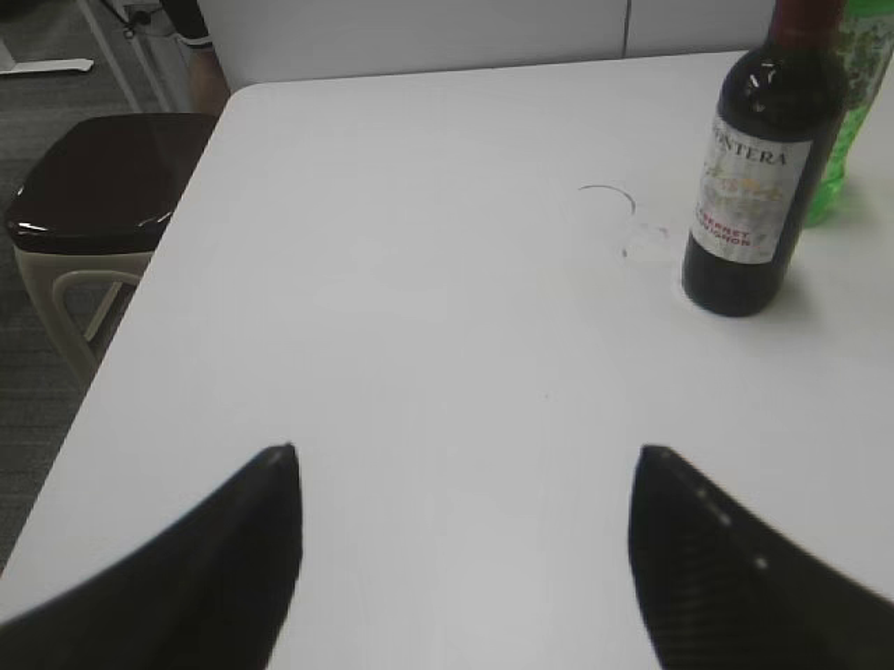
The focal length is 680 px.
- How far apart are the jaw tips and the bottle at <780, 108>?
- About 29.0 cm
